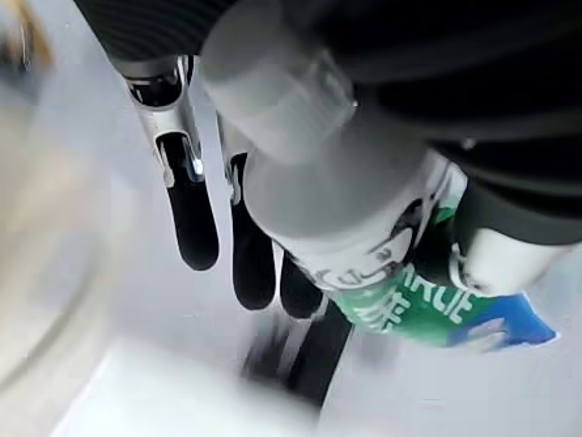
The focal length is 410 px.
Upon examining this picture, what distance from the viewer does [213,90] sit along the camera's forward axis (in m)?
0.07

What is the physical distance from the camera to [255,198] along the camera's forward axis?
0.09 meters

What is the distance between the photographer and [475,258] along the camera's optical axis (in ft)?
0.30

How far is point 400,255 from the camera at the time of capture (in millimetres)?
102

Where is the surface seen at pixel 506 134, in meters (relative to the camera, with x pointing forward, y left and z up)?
(0.060, -0.031, 0.012)

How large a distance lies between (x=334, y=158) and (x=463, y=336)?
84mm

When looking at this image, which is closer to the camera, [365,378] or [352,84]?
[352,84]

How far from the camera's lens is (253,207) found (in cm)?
9.1

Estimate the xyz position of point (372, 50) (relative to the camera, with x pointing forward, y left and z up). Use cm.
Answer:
(6.0, -1.2, 2.4)

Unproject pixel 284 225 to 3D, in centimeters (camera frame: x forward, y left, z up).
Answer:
(8.8, 0.1, -0.2)

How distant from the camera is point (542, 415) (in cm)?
60.5

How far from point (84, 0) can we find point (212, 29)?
0.092 feet

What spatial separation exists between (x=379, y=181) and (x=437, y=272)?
0.125ft

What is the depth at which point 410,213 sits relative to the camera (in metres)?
0.09

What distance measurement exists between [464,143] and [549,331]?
0.371ft

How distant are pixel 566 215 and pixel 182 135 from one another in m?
0.11

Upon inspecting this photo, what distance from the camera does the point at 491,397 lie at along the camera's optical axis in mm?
589

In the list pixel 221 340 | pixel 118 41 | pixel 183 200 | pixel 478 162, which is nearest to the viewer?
pixel 478 162

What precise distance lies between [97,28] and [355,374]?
532 mm

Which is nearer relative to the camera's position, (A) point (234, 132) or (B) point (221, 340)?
(A) point (234, 132)

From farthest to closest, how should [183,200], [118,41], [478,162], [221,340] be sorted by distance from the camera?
[221,340]
[183,200]
[118,41]
[478,162]

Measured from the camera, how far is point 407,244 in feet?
0.33

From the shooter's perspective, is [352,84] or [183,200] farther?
[183,200]
